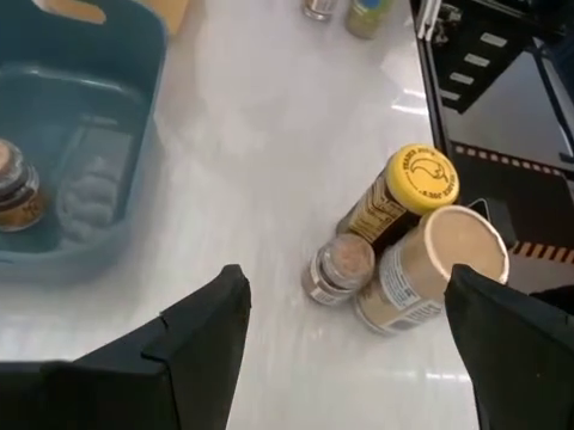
Say the tan-lidded jar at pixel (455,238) is blown leftward. Does it drift toward the middle or the edge of the image?
Answer: the middle
Would the tan-lidded jar be in the half of this photo touching the neighbouring image if the neighbour went on the right?
Answer: yes
Suppose someone pokes the blue bin at pixel (42,78) so it slides right in the picture; does it go toward the centre or away from the centre of the frame?
Answer: toward the centre
If the lid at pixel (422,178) were pushed sideways toward the image's nearest edge, would it go right or left?
Answer: right
With columns numbered from the left edge, is the column shift that would bring the lid to the centre negative or positive?
Answer: negative
